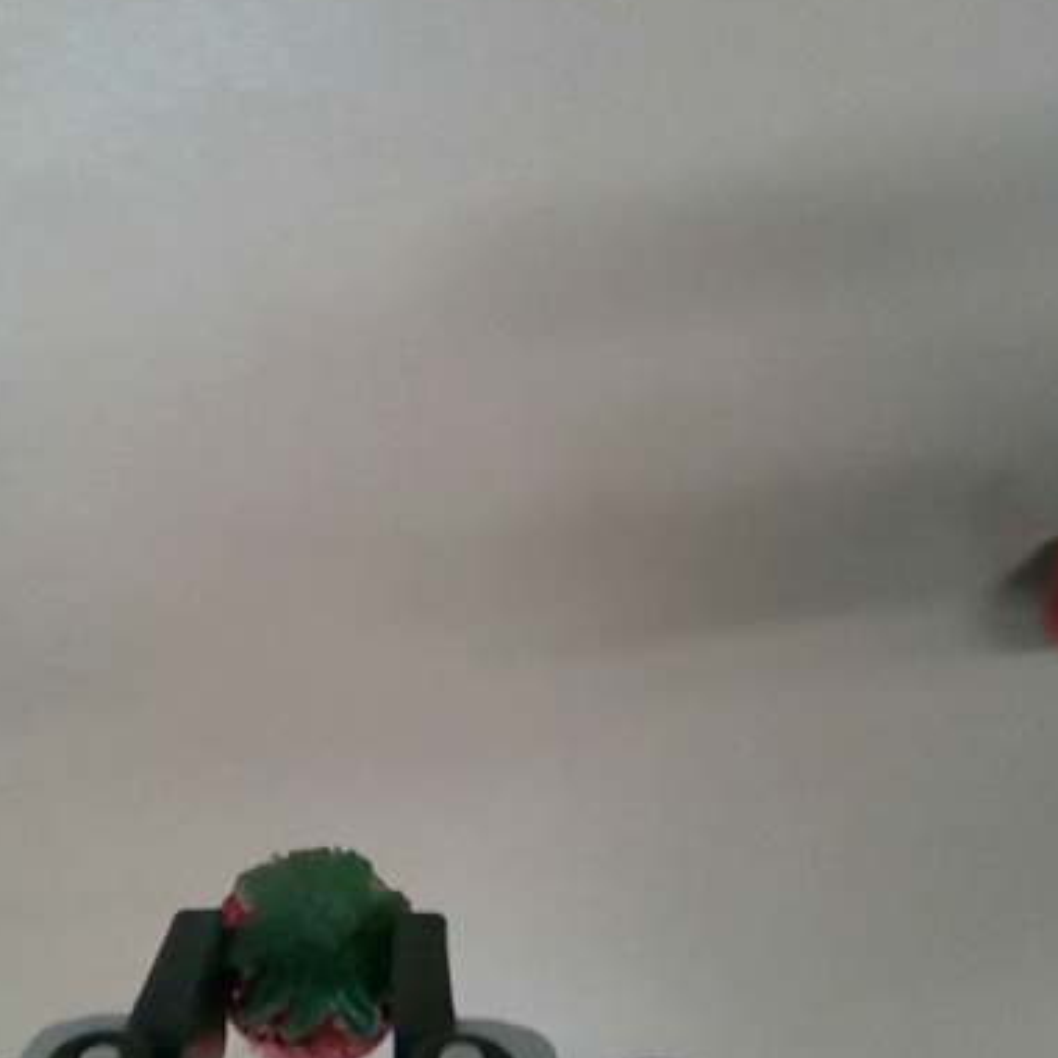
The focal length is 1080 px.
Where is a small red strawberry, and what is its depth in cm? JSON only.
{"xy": [312, 914], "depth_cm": 14.7}
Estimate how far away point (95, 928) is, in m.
0.452
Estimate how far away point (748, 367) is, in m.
0.322
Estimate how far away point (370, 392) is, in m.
0.342
